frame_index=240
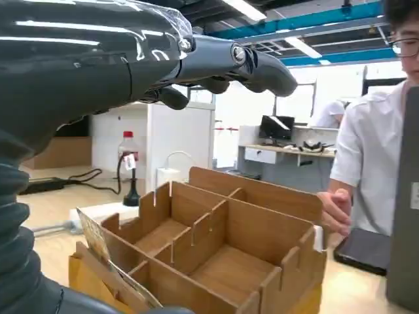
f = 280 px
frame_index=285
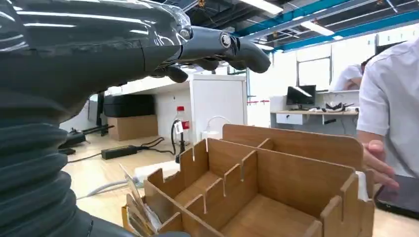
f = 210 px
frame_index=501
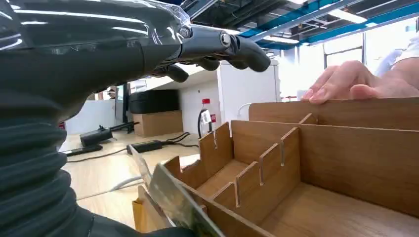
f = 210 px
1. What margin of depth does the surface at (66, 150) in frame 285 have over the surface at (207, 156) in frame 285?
From the camera, the surface at (66, 150) in frame 285 is more distant than the surface at (207, 156) in frame 285 by 463 mm.
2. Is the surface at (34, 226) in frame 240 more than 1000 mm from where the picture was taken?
no
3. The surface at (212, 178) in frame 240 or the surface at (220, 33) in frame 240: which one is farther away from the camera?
Depth comparison of the surface at (212, 178) in frame 240 and the surface at (220, 33) in frame 240: the farther is the surface at (220, 33) in frame 240.
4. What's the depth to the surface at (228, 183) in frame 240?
The surface at (228, 183) in frame 240 is at a depth of 357 mm.
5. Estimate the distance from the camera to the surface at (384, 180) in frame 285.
Relative to the camera, the surface at (384, 180) in frame 285 sits at a depth of 373 mm.
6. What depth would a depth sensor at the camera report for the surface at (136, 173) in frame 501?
The range from the camera to the surface at (136, 173) in frame 501 is 470 mm.
